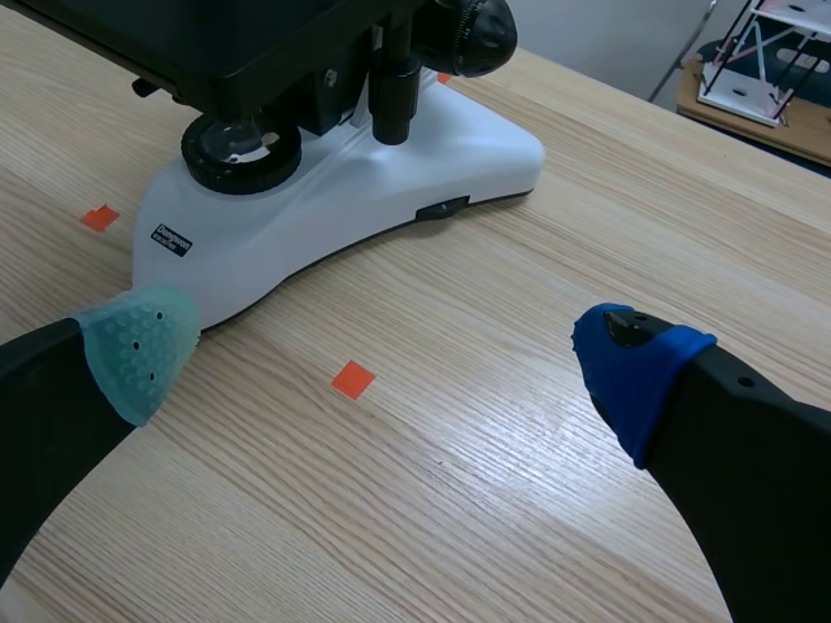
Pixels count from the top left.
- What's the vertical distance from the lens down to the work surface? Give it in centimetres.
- 28.8cm
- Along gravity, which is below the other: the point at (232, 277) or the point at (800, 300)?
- the point at (800, 300)
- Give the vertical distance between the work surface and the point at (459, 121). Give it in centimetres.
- 5.8cm
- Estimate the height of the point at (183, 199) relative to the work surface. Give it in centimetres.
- 6.7cm
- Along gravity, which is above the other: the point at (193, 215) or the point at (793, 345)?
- the point at (193, 215)
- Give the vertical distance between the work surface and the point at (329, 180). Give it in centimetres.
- 6.8cm
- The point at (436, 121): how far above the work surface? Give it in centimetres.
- 6.0cm
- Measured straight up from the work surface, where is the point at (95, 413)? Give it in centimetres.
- 19.5cm
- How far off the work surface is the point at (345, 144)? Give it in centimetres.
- 7.4cm
